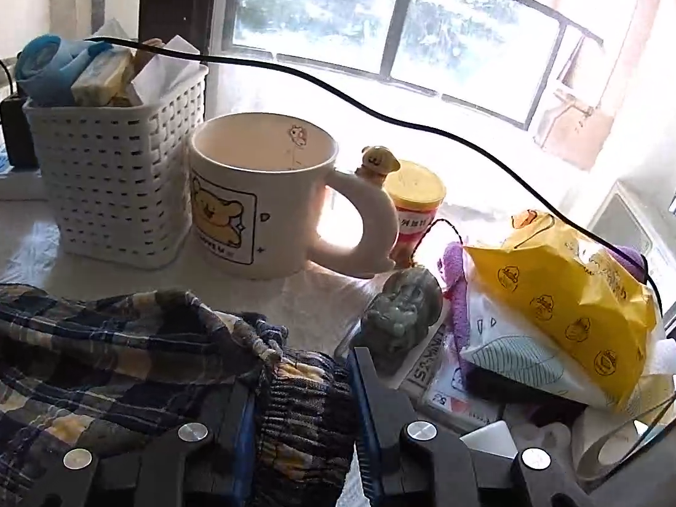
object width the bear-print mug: 12 centimeters
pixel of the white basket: (x=120, y=175)
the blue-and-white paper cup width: no blue-and-white paper cup visible
